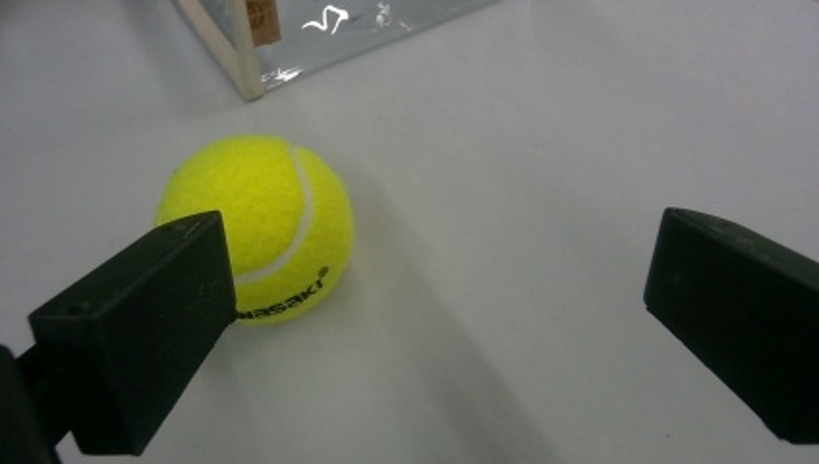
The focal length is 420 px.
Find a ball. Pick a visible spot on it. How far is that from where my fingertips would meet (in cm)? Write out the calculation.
Where the fingertips would meet: at (442, 256), depth: about 11.2 cm
Ball: at (259, 227), depth: about 12.7 cm
Ahead = object depth - fingertip depth = 12.7 - 11.2 = 1.5 cm
Right of the fingertips: about -5.4 cm
Down from the fingertips: about -0.8 cm
Straight-line distance = sqrt(ahead^2 + right^2 + down^2) = sqrt(1.5^2 + (-5.4)^2 + (-0.8)^2) = 5.7 cm
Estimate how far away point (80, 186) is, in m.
0.208
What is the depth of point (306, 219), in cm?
13.4
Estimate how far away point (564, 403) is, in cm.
15.4
